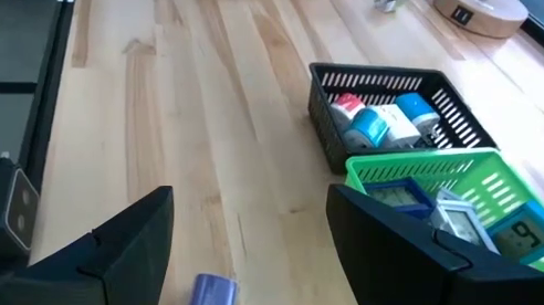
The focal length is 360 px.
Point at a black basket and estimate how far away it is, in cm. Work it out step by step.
Position in the image: (376, 84)
Edge pixels: (312, 120), (460, 96)
Span in the image = √((460 − 312)² + (120 − 96)²) = 150 px
True span ≈ 15.3 cm
Depth = focal length × true span ÷ span in the image = 360 × 15.3 ÷ 150 = 36.7 cm
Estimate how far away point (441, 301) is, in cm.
6.1
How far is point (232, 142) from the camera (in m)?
0.34
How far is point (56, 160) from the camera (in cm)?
29.7
